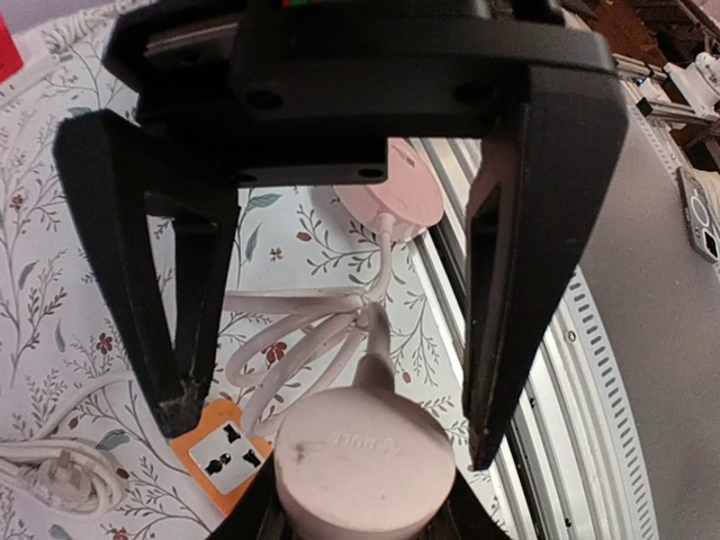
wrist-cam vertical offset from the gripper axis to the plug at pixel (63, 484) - Down: 96 mm.
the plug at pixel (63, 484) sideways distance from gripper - Left: 173 mm.
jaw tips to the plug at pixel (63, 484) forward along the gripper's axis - 23 mm.
